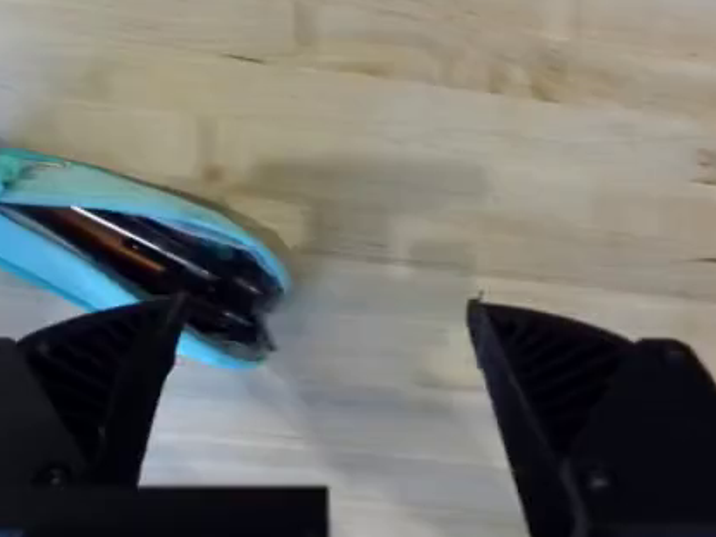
Q: What's the camera depth reading for pixel <644, 283>, in m?
A: 0.510 m.
Q: Estimate the camera's range to pixel <477, 448>. Report lengths in m.
A: 0.501 m.
Q: Tell me how far into the scene pixel <339, 327> sits, measured from the camera. Report lengths in m.
A: 0.477 m.
Q: Depth to pixel <425, 76>, please. Report lengths in m.
A: 0.471 m.
